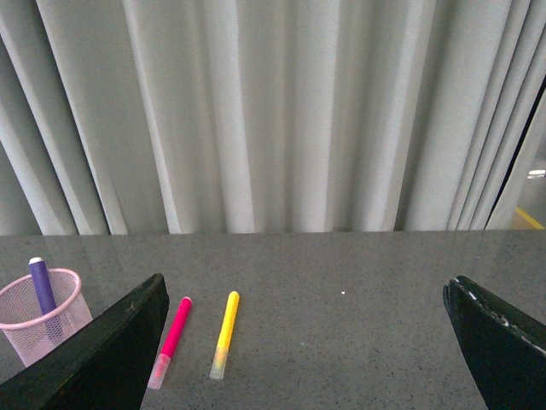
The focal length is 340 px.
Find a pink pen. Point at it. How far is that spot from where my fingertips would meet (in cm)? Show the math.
Where the fingertips would meet: pixel (300, 285), depth ≈ 10.0 cm
Pink pen: pixel (172, 337), depth ≈ 42.3 cm
Forward = object depth - fingertip depth = 42.3 - 10.0 = 32.3 cm
Right of the fingertips ≈ -13.4 cm
Down from the fingertips ≈ 13.8 cm
Distance = sqrt(forward^2 + right^2 + down^2) = sqrt(32.3^2 + (-13.4)^2 + 13.8^2) = 37.6 cm
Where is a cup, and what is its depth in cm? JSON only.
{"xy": [34, 329], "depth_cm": 34.7}
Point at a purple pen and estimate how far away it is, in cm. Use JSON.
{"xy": [39, 287], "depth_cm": 39.0}
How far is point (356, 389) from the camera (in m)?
0.373
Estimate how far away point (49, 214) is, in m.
0.637
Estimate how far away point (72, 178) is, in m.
0.593
